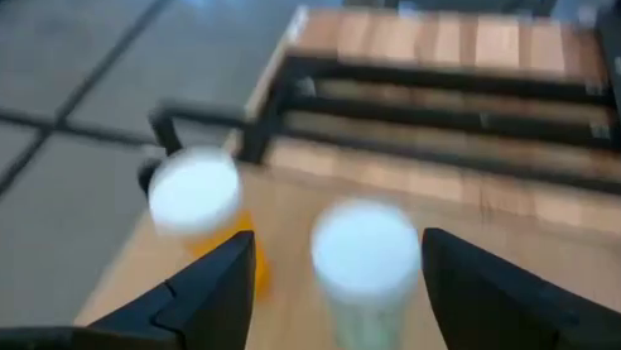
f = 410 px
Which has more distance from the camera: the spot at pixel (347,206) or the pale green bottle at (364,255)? spot at pixel (347,206)
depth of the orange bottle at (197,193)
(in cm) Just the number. 11.0
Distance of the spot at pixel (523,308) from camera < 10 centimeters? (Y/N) Y
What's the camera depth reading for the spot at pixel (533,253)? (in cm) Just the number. 15.3
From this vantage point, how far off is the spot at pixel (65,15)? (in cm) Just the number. 230.1
